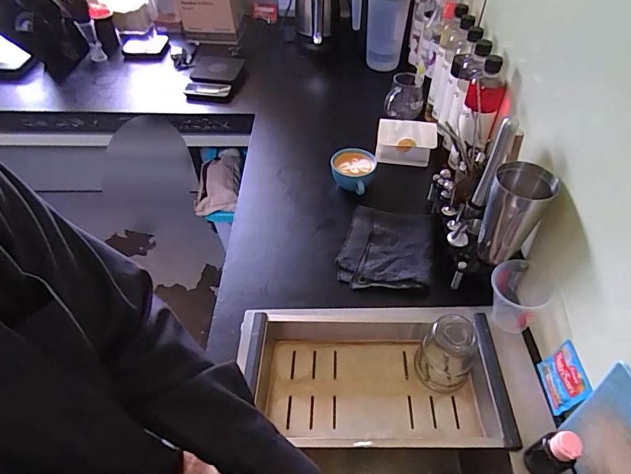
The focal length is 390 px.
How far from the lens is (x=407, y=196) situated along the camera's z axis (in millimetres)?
860

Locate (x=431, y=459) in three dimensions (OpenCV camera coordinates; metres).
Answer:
(0.218, 0.416, 0.717)

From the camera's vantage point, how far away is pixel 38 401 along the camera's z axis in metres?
0.251

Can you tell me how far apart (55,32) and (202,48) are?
1.278 ft

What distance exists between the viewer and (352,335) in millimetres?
655

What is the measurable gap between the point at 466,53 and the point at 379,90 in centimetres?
38.7

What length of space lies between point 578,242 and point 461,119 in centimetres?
33.4

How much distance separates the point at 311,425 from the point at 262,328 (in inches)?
6.40

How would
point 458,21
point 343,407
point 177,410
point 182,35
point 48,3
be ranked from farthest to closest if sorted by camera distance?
point 182,35 → point 48,3 → point 458,21 → point 343,407 → point 177,410

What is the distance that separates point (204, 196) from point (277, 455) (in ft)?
3.655

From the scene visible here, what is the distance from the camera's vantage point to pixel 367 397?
60.6 centimetres

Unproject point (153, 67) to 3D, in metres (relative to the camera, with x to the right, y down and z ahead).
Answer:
(-0.490, -0.517, 1.254)

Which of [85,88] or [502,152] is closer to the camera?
[502,152]

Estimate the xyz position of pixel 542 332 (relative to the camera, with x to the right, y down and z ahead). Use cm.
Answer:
(36.2, 15.2, 59.5)

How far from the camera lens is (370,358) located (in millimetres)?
649

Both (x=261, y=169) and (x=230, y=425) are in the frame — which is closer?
(x=230, y=425)

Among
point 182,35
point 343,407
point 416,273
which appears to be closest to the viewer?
point 343,407

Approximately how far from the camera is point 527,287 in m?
0.633

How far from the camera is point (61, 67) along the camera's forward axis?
1207 millimetres

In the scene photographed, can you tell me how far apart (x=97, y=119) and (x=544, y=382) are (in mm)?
1171

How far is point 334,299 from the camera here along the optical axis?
26.50 inches

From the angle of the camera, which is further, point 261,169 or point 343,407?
point 261,169

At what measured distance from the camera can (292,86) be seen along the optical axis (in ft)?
4.246
